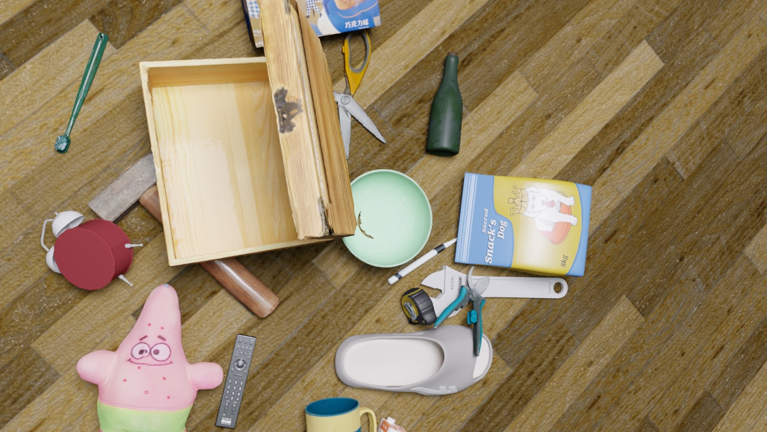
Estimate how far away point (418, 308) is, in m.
0.87
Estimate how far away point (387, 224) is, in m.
0.84
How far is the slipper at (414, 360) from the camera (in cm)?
87.3
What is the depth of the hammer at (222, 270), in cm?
83.1
